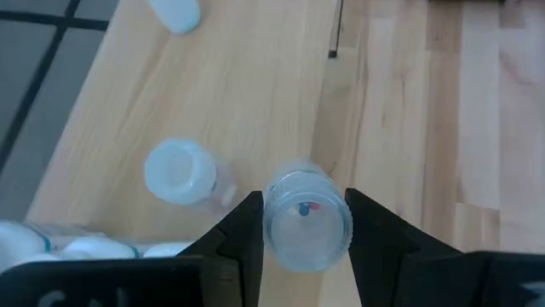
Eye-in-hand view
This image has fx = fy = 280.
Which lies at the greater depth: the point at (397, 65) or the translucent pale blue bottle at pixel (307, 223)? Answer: The point at (397, 65)
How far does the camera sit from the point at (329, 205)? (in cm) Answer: 9.6 centimeters
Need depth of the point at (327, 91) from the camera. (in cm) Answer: 35.9 centimeters
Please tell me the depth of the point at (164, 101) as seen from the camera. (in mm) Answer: 213 millimeters
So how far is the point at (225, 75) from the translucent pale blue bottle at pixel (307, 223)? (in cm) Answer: 15.4 centimeters
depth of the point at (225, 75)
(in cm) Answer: 21.4 centimeters
